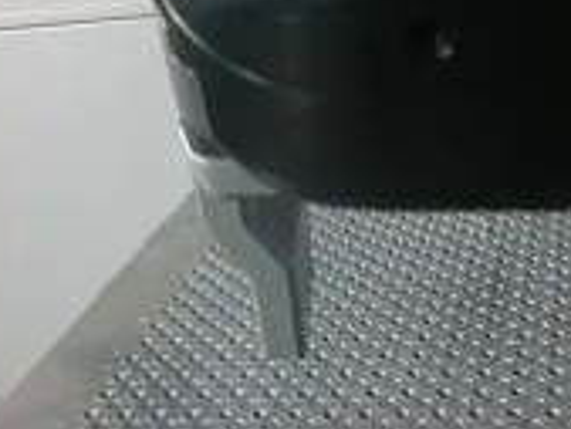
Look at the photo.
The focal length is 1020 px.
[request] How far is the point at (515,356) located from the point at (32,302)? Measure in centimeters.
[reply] 134.9
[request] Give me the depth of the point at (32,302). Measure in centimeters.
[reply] 179.7
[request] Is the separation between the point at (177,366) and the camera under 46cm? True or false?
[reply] false
